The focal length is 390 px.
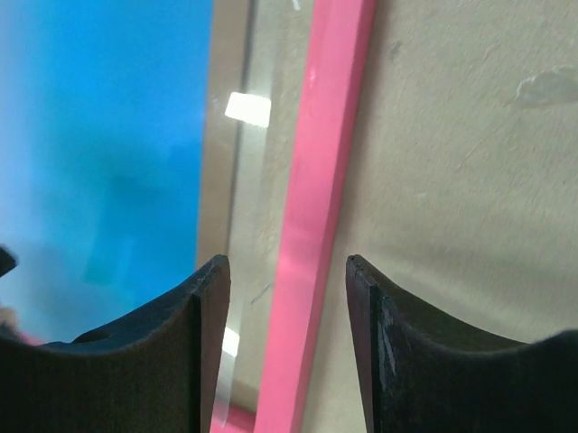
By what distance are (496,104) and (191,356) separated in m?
0.148

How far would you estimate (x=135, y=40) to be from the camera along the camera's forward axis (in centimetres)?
21.9

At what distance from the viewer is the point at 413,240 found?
0.591ft

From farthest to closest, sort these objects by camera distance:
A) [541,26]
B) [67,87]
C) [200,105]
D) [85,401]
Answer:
1. [67,87]
2. [200,105]
3. [541,26]
4. [85,401]

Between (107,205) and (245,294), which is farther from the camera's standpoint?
(107,205)

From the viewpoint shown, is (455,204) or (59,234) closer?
(455,204)

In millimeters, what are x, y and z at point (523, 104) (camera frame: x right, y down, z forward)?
(93, -44, 154)

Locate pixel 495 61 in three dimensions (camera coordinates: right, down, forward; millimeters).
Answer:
(82, -61, 155)

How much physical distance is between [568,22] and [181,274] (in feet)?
0.722

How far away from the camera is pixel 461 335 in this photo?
74mm

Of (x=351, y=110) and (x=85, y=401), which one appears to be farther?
(x=351, y=110)

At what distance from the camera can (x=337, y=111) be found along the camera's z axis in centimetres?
16.7

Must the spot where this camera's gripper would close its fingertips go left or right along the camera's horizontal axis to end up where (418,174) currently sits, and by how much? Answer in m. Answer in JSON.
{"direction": "right", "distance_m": 0.058}

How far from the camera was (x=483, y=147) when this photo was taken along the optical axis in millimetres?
162

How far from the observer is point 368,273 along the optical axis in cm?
12.0

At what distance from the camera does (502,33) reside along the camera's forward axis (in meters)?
0.152

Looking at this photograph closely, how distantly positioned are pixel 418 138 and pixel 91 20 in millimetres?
197

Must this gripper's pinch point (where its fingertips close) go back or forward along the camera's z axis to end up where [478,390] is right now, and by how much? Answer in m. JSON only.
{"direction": "back", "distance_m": 0.099}

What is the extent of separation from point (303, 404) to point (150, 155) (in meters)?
0.167

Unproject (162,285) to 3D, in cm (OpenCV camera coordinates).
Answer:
(-8.0, 4.3, 24.5)

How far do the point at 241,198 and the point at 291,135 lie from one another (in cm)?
4.4

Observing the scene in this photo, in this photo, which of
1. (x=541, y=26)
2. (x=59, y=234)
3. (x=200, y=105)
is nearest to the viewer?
(x=541, y=26)

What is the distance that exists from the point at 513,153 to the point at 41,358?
6.70 inches

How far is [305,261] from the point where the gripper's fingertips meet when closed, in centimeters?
3.6

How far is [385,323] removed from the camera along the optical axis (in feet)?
0.287

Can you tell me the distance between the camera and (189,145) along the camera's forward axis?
0.218 meters

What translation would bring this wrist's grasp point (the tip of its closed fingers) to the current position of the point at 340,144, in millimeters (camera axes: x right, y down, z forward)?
(23, -49, 22)
